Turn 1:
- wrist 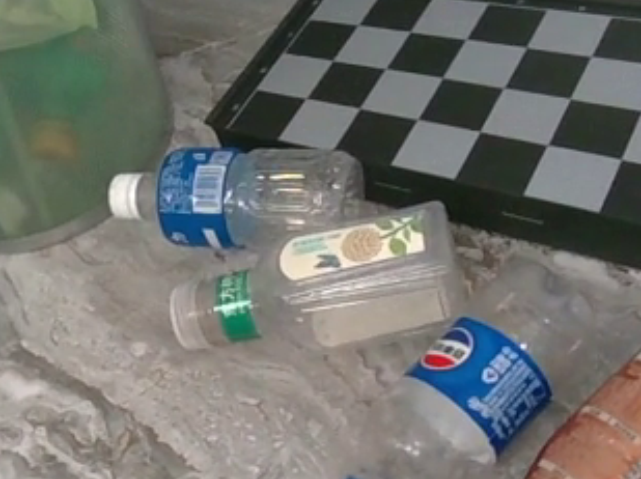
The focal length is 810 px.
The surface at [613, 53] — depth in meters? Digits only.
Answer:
0.525
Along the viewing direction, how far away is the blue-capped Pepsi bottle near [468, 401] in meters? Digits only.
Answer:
0.375
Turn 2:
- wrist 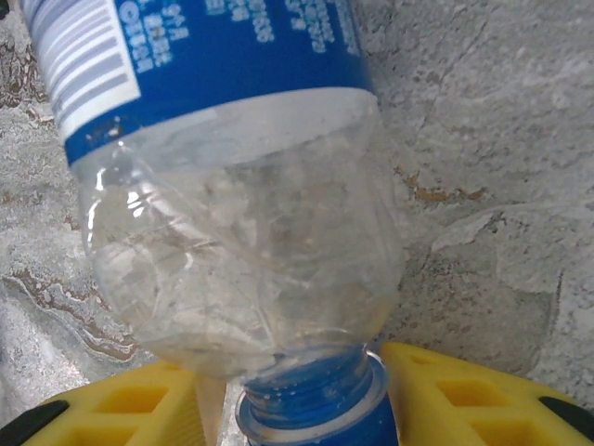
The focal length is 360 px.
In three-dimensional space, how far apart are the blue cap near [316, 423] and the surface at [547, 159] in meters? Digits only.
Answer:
0.071
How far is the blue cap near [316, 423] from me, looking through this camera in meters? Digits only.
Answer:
0.073
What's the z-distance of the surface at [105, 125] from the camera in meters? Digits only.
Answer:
0.062
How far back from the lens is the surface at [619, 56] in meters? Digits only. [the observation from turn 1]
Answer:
0.521
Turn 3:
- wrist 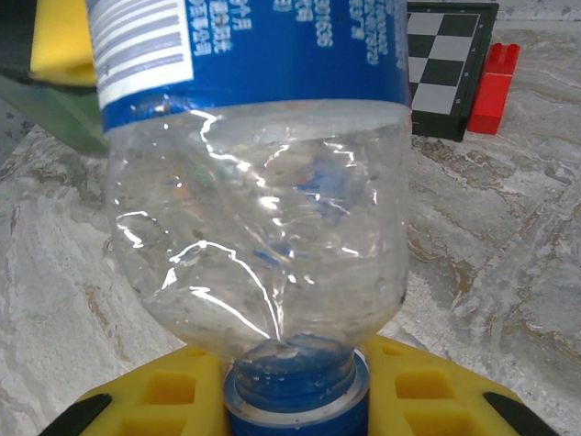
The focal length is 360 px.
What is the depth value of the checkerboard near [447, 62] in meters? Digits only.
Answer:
0.403
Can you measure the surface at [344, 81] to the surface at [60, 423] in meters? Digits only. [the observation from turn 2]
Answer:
0.075
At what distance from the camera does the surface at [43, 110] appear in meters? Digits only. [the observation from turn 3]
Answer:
0.451
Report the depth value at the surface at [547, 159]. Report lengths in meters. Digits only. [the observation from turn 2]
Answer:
0.072
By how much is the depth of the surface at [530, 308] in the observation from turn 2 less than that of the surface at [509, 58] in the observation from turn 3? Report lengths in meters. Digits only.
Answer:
0.331
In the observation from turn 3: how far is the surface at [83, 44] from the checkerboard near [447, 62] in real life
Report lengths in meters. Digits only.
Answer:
0.406
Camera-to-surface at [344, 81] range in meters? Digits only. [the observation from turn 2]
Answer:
0.066
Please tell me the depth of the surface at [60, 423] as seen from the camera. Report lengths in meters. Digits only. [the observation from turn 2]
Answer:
0.058
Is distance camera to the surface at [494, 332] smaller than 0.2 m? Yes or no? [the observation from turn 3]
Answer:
no
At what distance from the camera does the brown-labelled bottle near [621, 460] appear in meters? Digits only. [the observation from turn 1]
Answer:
0.348
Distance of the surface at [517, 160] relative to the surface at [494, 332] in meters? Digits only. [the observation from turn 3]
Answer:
0.184
